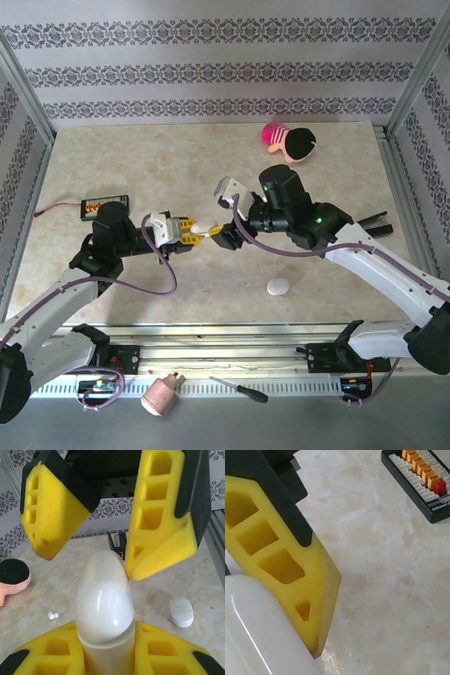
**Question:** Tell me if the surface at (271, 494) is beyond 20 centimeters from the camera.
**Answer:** No.

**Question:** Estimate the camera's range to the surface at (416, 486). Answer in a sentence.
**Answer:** I'd estimate 48.8 centimeters.

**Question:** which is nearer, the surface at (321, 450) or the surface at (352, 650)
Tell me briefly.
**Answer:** Closer: the surface at (352, 650)

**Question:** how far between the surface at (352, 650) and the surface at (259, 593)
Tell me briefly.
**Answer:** Somewhere around 28.8 centimeters.

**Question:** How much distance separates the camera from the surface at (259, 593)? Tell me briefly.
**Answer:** Looks like 10.1 centimeters.

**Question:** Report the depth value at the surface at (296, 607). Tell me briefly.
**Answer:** 11.4 centimeters or so.

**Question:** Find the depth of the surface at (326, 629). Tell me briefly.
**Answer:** About 12.2 centimeters from the camera.

